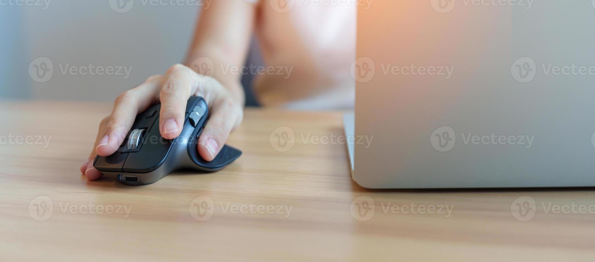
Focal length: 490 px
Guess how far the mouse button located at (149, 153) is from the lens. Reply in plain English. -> The depth of the mouse button located at (149, 153) is 302 mm.
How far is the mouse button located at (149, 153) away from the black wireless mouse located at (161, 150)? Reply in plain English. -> A string stretched from the mouse button located at (149, 153) to the black wireless mouse located at (161, 150) would measure 7 mm.
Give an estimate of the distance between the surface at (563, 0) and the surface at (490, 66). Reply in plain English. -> The distance from the surface at (563, 0) to the surface at (490, 66) is 51 mm.
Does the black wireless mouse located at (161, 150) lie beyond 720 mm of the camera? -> no
